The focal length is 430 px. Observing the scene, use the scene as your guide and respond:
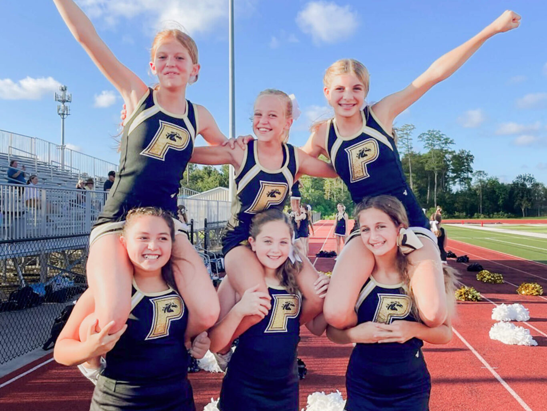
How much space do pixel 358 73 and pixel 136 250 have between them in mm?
1665

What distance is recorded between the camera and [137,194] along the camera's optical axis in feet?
7.84

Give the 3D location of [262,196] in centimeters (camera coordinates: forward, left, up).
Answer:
(268, 7, 6)

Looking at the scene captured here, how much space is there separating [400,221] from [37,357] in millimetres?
5343

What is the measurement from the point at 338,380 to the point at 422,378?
2.69 m

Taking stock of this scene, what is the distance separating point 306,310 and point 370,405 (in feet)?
2.02

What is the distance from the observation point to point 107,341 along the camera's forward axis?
79.5 inches

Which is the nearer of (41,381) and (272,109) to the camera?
(272,109)

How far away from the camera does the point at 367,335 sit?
2.37 meters

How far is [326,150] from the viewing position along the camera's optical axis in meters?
2.82

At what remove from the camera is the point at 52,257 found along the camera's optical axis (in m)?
11.8

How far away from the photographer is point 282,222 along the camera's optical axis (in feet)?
8.25

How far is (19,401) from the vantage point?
4.38m

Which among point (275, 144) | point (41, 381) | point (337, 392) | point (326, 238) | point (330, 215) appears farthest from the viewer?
point (330, 215)

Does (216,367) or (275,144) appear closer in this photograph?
(275,144)

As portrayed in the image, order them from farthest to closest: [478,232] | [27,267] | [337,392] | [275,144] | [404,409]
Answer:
[478,232]
[27,267]
[337,392]
[275,144]
[404,409]

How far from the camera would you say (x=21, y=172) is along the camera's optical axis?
10000mm

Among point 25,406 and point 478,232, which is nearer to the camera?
point 25,406

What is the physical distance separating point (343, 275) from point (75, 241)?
24.7 feet

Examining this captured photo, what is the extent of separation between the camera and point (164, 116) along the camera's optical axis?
2496mm

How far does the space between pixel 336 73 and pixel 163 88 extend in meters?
1.07

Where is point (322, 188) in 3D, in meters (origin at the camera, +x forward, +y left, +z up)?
(67.88, -7.79, 2.73)

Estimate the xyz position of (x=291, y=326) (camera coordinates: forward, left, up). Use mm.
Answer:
(2465, -103, -697)
